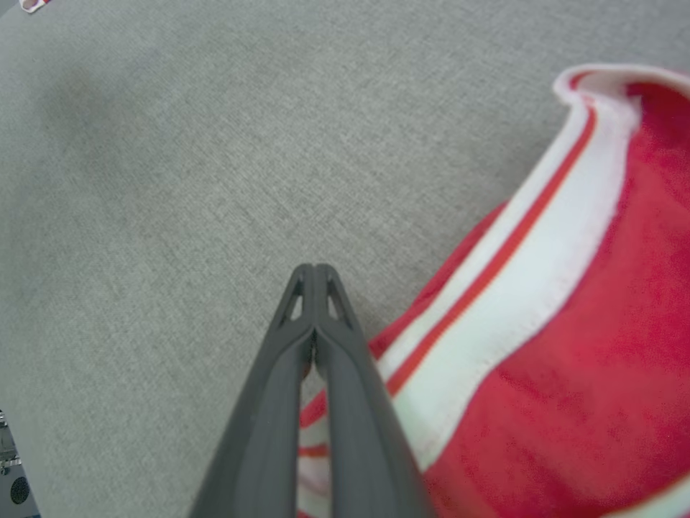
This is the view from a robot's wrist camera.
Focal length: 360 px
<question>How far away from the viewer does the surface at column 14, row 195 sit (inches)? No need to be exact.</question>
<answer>7 inches</answer>
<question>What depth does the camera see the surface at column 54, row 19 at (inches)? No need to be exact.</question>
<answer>9 inches</answer>
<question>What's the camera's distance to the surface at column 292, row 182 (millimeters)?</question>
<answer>144 millimeters</answer>
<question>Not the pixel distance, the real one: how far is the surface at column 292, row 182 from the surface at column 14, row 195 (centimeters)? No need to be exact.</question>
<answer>17 centimeters</answer>
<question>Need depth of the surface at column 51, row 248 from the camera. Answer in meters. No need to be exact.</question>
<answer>0.16 meters</answer>
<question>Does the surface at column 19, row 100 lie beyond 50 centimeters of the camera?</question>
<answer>no</answer>
